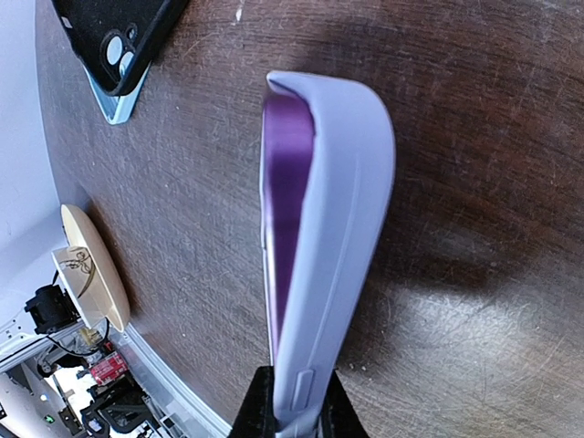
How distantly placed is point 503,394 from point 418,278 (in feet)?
0.208

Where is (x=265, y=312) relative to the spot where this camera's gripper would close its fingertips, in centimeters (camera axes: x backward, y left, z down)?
(-6.9, 1.9, -0.3)

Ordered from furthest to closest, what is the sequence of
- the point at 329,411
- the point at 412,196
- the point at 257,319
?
the point at 257,319
the point at 412,196
the point at 329,411

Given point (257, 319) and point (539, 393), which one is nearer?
point (539, 393)

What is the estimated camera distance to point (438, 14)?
0.063m

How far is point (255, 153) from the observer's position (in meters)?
0.122

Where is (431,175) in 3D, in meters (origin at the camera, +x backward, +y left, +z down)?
(-0.083, -0.039, -0.012)

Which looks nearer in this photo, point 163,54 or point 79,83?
point 163,54

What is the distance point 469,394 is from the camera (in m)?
0.098

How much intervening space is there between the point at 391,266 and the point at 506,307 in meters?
0.043

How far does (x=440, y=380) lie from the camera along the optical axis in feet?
0.345

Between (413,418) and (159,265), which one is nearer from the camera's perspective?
(413,418)

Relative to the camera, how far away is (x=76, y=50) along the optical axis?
138 millimetres

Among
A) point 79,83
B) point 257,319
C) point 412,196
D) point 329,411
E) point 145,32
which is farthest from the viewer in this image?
point 79,83

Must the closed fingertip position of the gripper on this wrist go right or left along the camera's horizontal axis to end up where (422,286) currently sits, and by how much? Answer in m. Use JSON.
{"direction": "right", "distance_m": 0.041}

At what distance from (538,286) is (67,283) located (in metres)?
0.416

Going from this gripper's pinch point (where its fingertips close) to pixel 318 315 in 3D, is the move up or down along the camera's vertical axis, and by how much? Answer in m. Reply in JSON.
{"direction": "up", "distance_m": 0.036}

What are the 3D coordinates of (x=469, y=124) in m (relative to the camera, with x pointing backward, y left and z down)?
(-0.070, -0.045, -0.024)

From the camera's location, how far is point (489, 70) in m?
0.061

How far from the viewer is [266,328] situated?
16.7 cm

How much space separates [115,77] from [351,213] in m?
0.158

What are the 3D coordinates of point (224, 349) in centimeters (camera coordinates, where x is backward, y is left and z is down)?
(-21.8, 5.5, 10.2)

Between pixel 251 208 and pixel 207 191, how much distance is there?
0.102ft

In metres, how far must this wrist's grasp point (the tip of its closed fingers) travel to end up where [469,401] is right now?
0.074

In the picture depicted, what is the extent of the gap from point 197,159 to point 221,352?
15.7 centimetres

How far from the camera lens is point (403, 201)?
0.091 meters

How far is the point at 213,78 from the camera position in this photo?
121 mm
